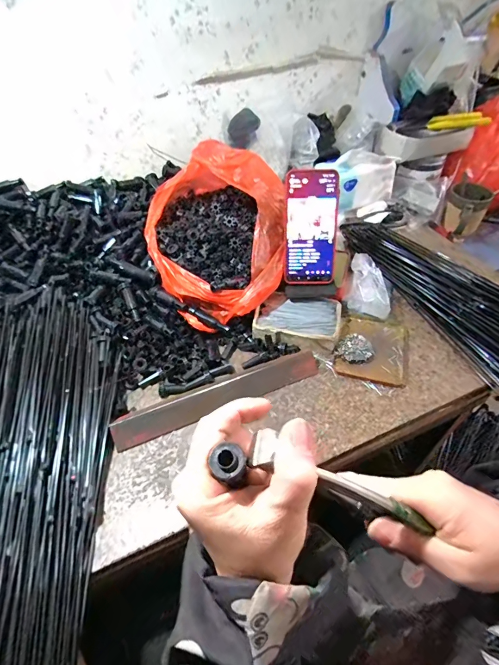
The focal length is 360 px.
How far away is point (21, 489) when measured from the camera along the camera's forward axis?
0.378m

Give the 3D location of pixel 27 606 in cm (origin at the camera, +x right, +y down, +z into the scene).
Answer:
(-20.4, 25.3, 32.8)

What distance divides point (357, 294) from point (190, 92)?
522 mm

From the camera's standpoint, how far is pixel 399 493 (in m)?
0.230

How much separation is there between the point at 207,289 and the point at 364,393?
26.8 cm

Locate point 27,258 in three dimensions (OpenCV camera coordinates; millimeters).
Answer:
(-400, -134, 642)

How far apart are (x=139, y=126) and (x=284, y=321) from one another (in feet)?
1.629

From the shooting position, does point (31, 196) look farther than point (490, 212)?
No

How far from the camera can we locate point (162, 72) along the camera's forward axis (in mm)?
667

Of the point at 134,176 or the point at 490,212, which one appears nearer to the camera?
the point at 134,176

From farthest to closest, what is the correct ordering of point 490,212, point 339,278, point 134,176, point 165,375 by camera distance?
point 490,212 → point 134,176 → point 339,278 → point 165,375

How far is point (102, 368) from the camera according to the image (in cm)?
48.7

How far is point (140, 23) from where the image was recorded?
606 millimetres

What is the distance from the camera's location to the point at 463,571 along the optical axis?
213 mm

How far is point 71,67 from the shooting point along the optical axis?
0.605 meters

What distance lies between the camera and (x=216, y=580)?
7.22 inches

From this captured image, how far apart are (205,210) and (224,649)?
576 mm

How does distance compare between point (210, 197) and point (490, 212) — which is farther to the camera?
point (490, 212)

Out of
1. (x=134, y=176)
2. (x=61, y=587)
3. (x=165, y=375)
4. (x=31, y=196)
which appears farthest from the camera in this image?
(x=134, y=176)

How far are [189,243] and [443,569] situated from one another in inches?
19.48

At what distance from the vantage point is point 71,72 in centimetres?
60.8

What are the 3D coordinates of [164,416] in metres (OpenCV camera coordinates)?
(-0.110, 0.108, 0.460)

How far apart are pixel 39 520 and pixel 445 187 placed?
929 mm
